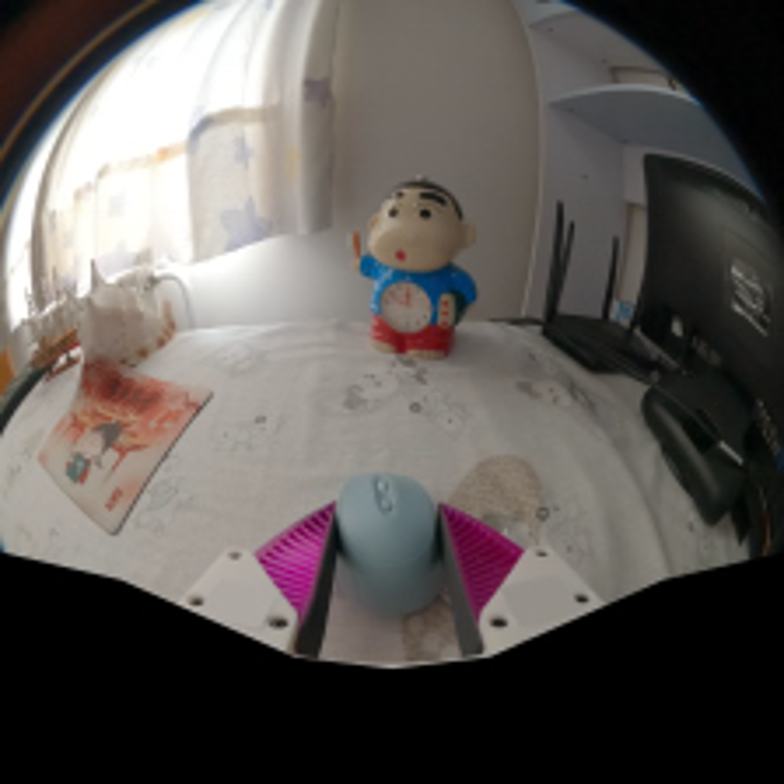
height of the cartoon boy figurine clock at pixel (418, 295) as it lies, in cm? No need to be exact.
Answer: 20 cm.
